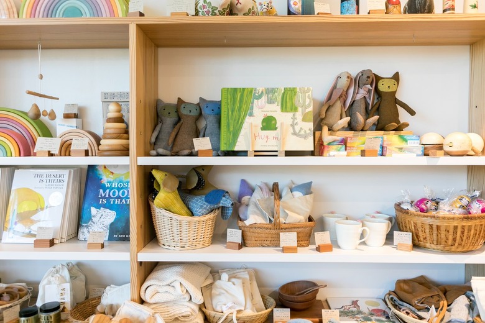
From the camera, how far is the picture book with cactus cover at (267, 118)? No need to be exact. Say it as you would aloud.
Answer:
Five feet.
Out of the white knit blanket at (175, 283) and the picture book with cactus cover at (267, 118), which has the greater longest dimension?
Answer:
The picture book with cactus cover.
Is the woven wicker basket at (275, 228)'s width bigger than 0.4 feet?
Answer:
Yes.
